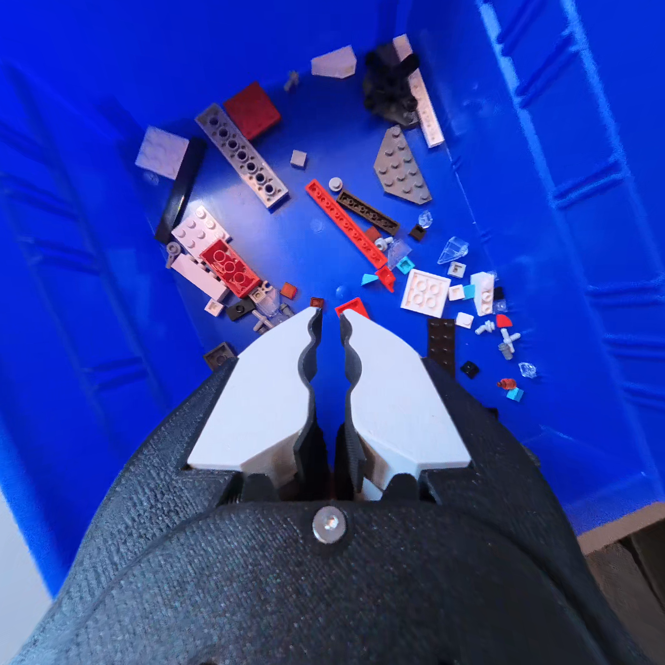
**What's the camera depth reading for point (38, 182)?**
10.5 cm

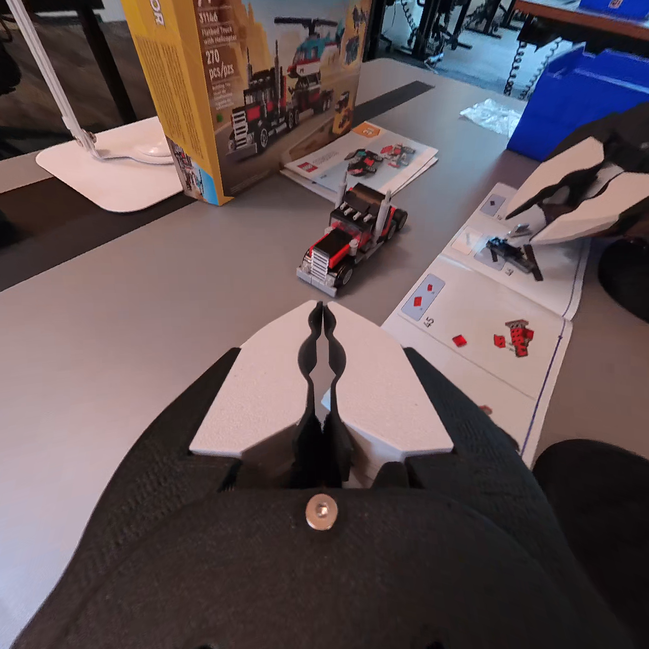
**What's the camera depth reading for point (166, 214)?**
27.1 cm

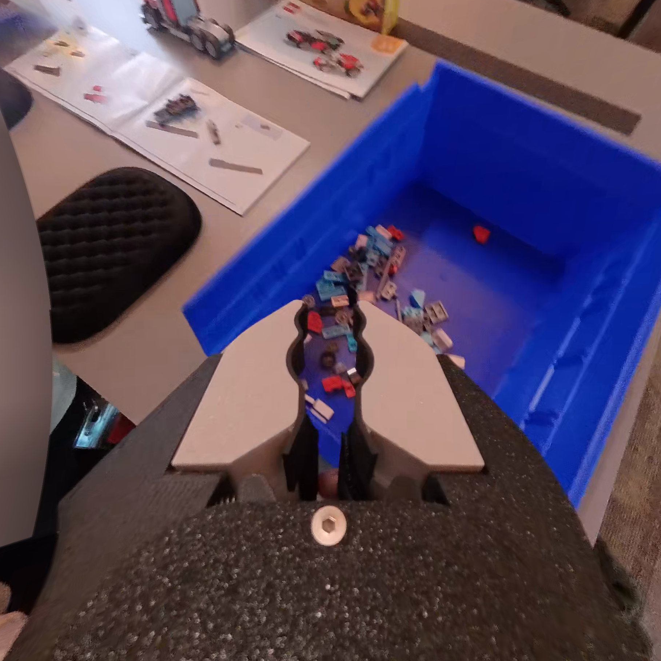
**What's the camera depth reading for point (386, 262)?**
28.6 cm

